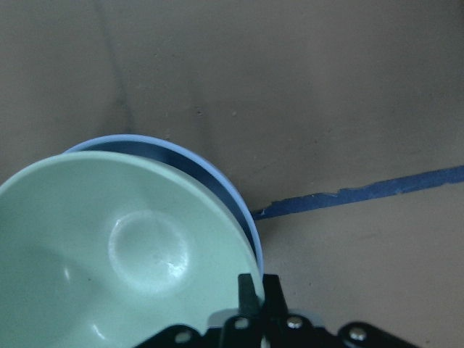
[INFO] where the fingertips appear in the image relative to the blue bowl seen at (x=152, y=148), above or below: Below.
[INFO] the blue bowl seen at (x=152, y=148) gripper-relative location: 0.063 meters left, 0.068 meters up, 0.060 meters forward.
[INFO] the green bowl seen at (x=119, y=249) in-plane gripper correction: 0.081 meters left, 0.007 meters up.
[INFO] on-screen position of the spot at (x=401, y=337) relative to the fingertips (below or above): Below.
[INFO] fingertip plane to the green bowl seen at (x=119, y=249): 0.045 meters.
